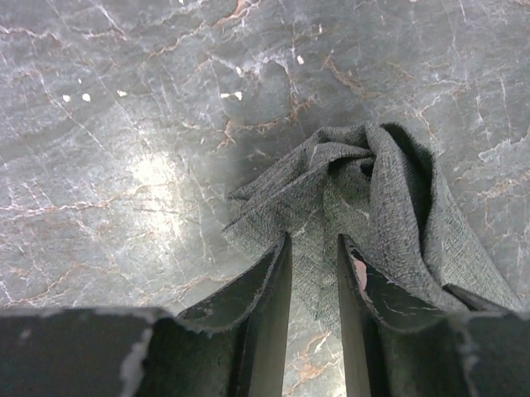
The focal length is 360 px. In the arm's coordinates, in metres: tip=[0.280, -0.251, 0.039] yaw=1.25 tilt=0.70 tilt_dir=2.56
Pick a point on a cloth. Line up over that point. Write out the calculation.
Cloth: at (357, 185)
Where the gripper would land: (308, 236)
Offset right in the picture ≈ 0.019 m
Offset up in the picture ≈ 0.024 m
Picture right, in the arm's axes = (cos(yaw), sin(yaw)) = (cos(1.25), sin(1.25)) = (0.315, 0.949)
Picture up, in the arm's axes = (-sin(yaw), cos(yaw)) = (-0.949, 0.315)
Move = offset right × picture right + offset up × picture up = 0.019 × (0.315, 0.949) + 0.024 × (-0.949, 0.315) = (-0.017, 0.026) m
New position = tip + move = (0.280, -0.251) + (-0.017, 0.026) = (0.263, -0.225) m
Distance to move = √((-0.017)² + 0.026²) = 0.031 m
Already lined up (within 0.02 m)? 0.031 ≥ 0.02, so no
